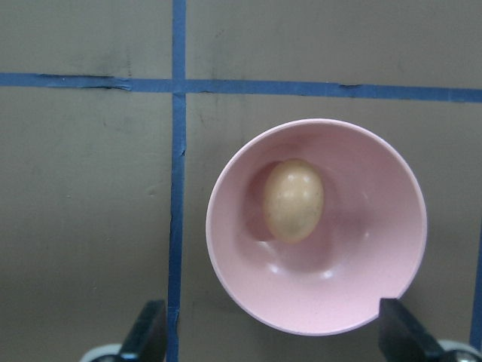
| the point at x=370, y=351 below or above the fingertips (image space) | Below. |
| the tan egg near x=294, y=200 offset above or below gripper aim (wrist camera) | 0.038 m up. |
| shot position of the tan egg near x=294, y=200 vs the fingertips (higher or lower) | Higher. |
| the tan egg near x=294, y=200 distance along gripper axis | 0.076 m. |
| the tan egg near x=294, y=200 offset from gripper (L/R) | 0.022 m to the right. |
